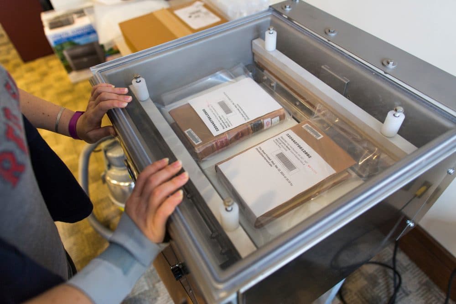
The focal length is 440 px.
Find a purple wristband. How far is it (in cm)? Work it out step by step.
Position in the image: (74, 124)
Edges: (72, 136), (77, 110)
Size in the image = sqrt((77 - 72)^2 + (136 - 110)^2) = 26 px
Actual size ≈ 5.9 cm
Depth = focal length * actual size / size in the image = 440 * 5.9 / 26 = 99.8 cm
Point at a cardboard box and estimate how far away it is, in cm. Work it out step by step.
Position in the image: (75, 42)
Edges: (52, 11), (91, 75)
Size in the image = sqrt((91 - 52)^2 + (75 - 11)^2) = 75 px
Actual size ≈ 35.2 cm
Depth = focal length * actual size / size in the image = 440 * 35.2 / 75 = 206.5 cm
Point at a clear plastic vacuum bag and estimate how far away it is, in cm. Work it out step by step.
Position in the image: (220, 111)
Edges: (168, 120), (276, 101)
Size in the image = sqrt((276 - 168)^2 + (120 - 101)^2) = 110 px
Actual size ≈ 21.7 cm
Depth = focal length * actual size / size in the image = 440 * 21.7 / 110 = 86.8 cm
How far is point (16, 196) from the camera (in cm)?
66.4
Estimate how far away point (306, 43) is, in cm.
94.5
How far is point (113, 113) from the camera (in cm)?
84.0
